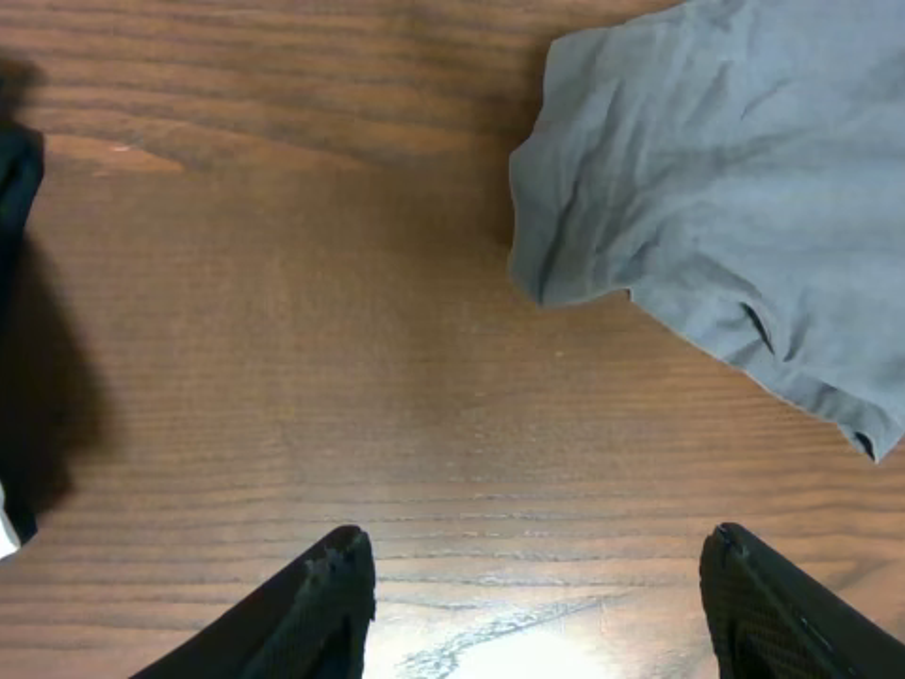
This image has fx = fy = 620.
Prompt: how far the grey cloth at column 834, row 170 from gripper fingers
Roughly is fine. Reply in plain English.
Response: Straight-line range from the fingertips to the grey cloth at column 834, row 170: 24 cm.

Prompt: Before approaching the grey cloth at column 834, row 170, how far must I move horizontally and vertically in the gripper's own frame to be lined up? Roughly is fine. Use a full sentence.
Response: To line the gripper up with the grey cloth at column 834, row 170 in its own frame, it should move 13 cm right and 2 cm up.

